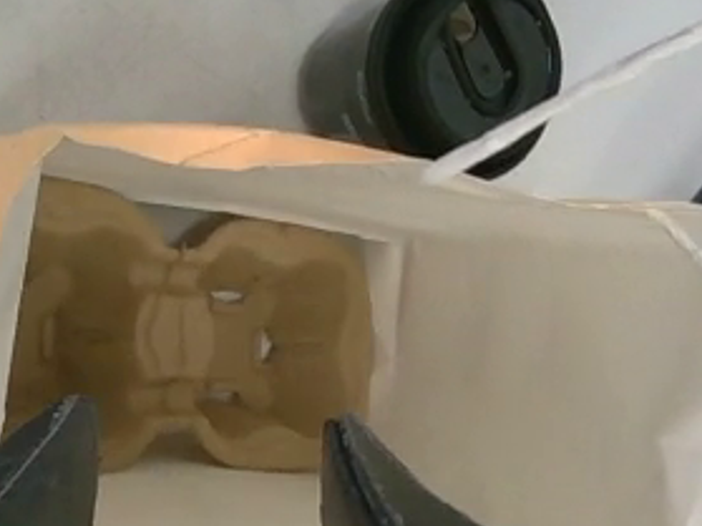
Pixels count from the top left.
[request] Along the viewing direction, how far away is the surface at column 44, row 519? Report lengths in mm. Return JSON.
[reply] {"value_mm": 110}
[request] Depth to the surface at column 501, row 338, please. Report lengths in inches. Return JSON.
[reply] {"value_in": 14.0}
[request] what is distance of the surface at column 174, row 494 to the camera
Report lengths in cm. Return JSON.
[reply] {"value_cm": 36.5}
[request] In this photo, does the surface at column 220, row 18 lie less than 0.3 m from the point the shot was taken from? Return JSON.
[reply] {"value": false}
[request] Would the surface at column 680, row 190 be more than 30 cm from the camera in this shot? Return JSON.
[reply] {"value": true}
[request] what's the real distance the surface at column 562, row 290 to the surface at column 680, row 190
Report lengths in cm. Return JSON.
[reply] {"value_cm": 31.7}
